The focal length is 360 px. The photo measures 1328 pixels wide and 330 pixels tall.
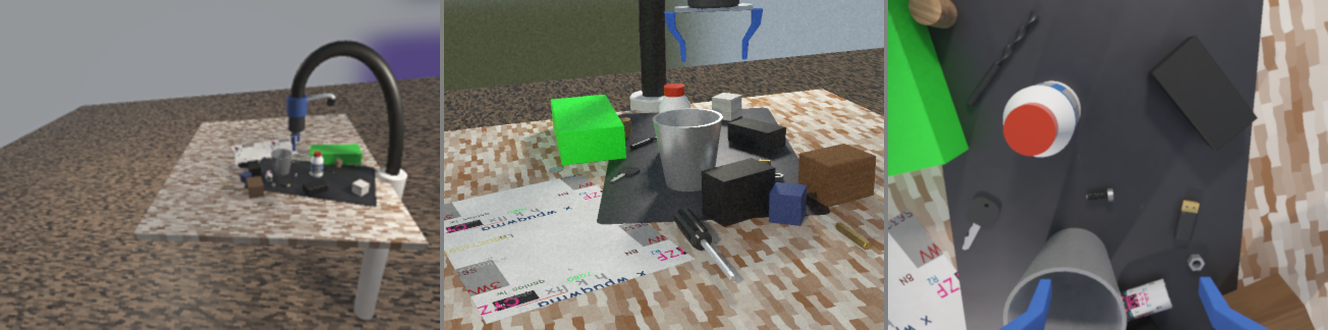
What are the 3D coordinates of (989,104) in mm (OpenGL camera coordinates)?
(-97, 50, -298)

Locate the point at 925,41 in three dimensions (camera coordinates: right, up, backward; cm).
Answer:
(-13.8, 9.3, -27.3)

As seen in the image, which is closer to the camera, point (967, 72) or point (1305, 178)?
point (967, 72)

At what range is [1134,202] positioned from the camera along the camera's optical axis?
0.323 metres

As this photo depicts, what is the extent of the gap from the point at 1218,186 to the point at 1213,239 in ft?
0.170

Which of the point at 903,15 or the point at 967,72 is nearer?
the point at 903,15

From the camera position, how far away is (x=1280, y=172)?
1.037ft

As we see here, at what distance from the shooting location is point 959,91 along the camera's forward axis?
29.5 cm

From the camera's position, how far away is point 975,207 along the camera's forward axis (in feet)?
1.047

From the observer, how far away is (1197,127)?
0.907ft

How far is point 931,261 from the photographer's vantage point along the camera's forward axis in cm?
33.7

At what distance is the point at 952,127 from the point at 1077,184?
0.366ft

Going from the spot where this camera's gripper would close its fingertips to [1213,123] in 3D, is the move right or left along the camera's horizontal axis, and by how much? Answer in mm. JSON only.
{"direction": "right", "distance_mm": 72}

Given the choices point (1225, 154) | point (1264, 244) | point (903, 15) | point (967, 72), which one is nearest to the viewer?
point (903, 15)

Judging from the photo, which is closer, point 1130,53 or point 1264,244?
point 1130,53

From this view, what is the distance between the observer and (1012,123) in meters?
0.206

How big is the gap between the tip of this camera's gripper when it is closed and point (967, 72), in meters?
0.213

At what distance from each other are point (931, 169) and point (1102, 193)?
0.150m

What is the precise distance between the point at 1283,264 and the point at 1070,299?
0.660 ft

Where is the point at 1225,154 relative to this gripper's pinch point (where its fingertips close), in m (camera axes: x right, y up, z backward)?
(0.092, 0.070, -0.130)

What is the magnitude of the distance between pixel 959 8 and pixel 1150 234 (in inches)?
9.64

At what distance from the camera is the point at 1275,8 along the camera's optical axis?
0.280 metres

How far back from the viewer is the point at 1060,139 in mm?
229

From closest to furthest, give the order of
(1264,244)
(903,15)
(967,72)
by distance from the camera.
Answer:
1. (903,15)
2. (967,72)
3. (1264,244)

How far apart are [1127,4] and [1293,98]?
0.514 ft

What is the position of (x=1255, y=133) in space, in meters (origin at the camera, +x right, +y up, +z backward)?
(0.125, 0.027, -0.306)
